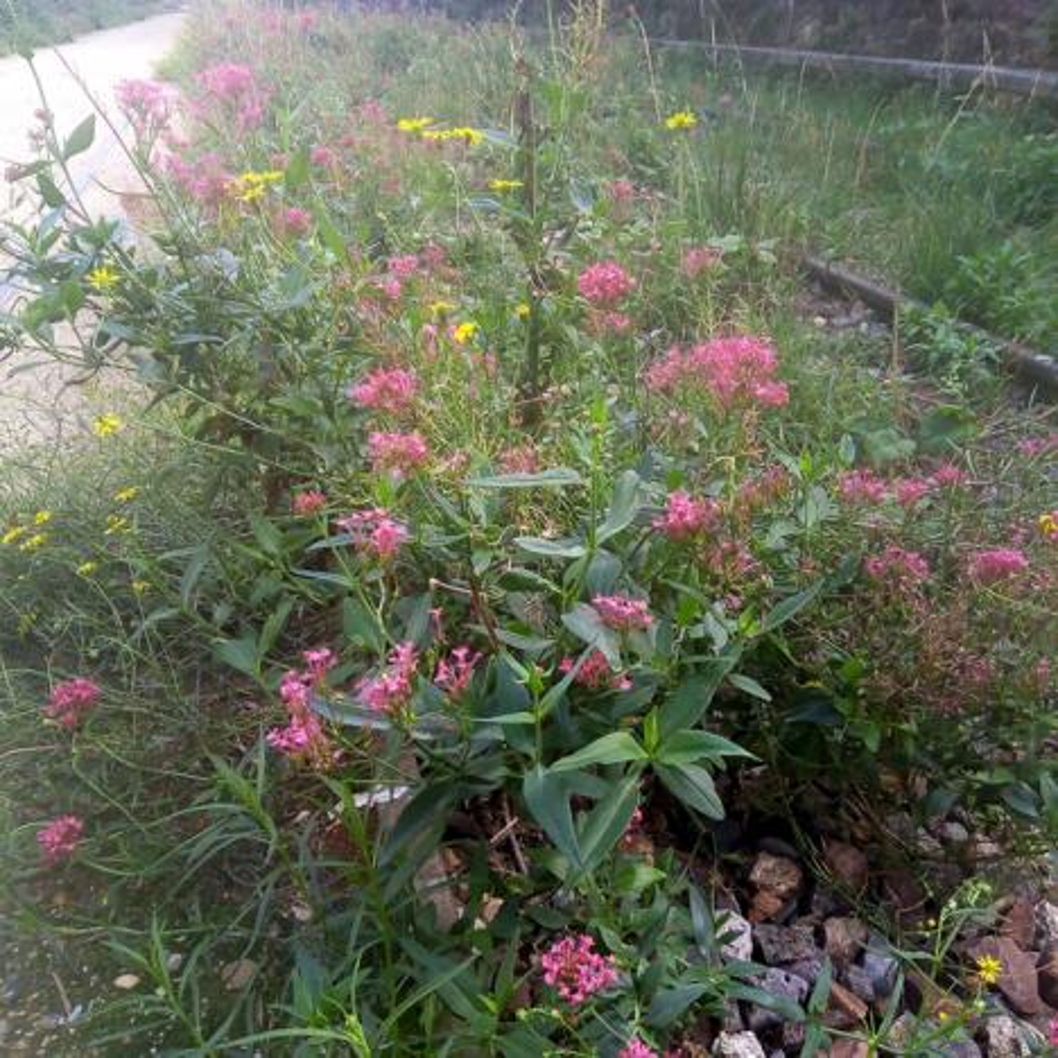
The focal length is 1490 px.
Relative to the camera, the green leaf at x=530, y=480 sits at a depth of ninety centimetres.
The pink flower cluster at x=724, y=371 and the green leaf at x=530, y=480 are sixteen centimetres apart.
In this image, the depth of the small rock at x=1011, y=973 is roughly ninety-eight centimetres.
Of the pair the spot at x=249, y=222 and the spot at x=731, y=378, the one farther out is the spot at x=249, y=222.
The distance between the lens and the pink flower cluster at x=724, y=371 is ninety-seven centimetres.
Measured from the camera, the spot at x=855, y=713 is ninety-six centimetres away.
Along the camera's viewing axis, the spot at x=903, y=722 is ninety-six centimetres out.
